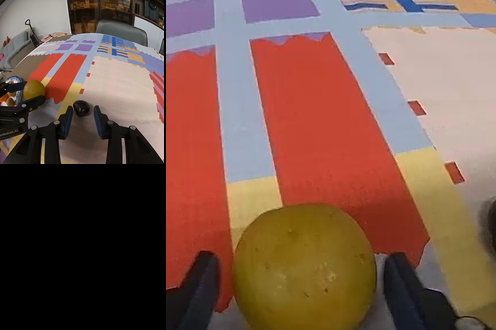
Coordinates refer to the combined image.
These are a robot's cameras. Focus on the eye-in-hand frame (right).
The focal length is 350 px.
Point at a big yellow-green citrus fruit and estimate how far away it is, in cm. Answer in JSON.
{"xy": [305, 278], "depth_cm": 9.3}
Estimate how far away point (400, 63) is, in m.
0.224
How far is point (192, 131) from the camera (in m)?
0.184
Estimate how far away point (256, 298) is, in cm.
9.7
